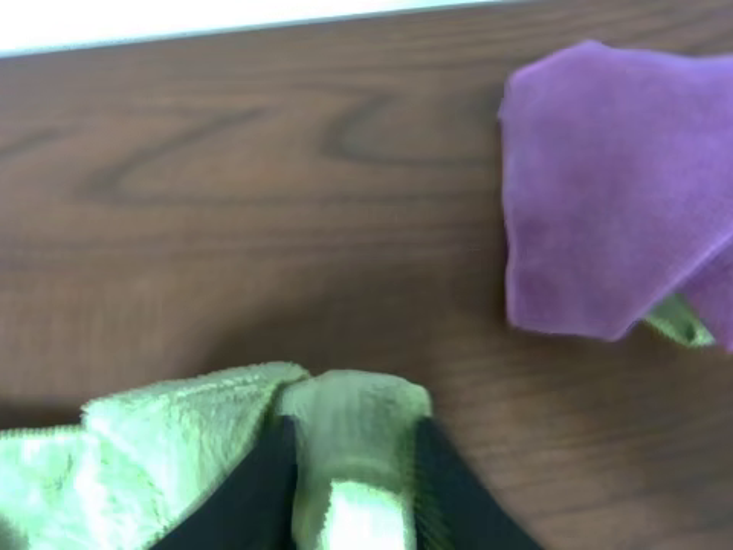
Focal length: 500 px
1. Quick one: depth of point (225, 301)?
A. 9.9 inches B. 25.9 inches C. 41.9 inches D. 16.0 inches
A
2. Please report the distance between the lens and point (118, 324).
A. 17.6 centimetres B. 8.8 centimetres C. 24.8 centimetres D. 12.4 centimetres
C
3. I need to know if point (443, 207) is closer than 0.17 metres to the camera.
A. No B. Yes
A
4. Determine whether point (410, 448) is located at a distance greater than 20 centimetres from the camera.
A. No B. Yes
A
